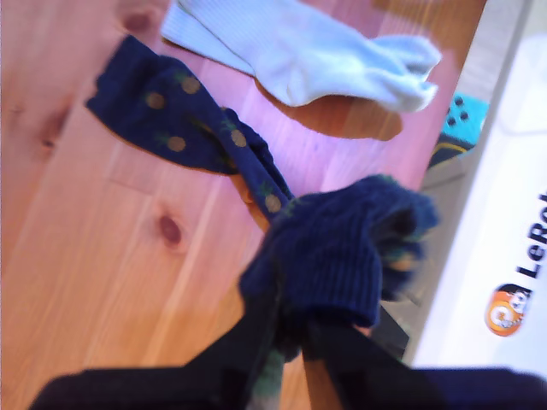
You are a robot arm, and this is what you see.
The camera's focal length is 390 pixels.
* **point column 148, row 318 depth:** 344 mm
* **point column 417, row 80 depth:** 287 mm
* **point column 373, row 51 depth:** 299 mm
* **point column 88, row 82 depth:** 344 mm
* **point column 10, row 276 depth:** 338 mm
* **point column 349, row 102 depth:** 357 mm
